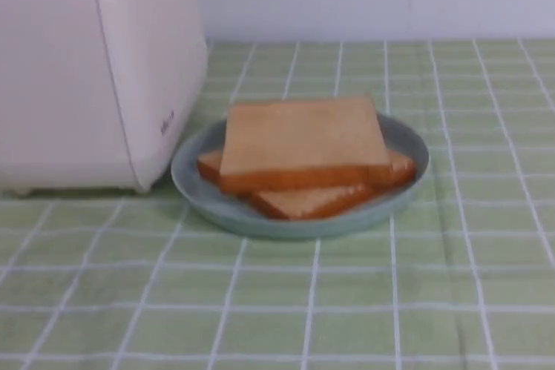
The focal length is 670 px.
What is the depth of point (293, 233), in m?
0.434
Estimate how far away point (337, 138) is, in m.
0.489
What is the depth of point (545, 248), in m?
0.421
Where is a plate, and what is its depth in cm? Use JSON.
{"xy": [225, 210], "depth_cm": 46.7}
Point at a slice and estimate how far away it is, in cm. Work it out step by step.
Pixel: (301, 144)
Opposite edges: (223, 149), (383, 139)
Apparent size = √((383 − 223)² + (149 − 139)²) = 160 px
True size ≈ 11.5 cm
Depth = focal length × true size / apparent size = 670 × 11.5 / 160 = 48.2 cm
